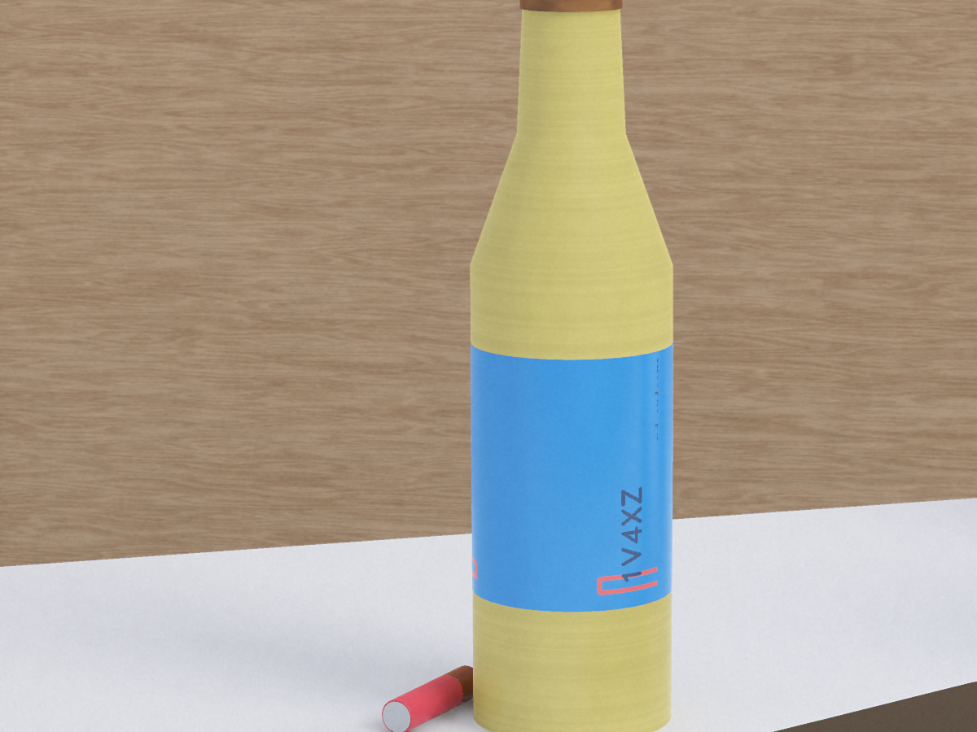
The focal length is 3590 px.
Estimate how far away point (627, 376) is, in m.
1.042
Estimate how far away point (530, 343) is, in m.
1.038
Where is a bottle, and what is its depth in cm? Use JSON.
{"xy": [571, 403], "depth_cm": 103.9}
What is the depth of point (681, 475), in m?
4.077
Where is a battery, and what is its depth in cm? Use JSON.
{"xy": [429, 700], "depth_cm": 107.5}
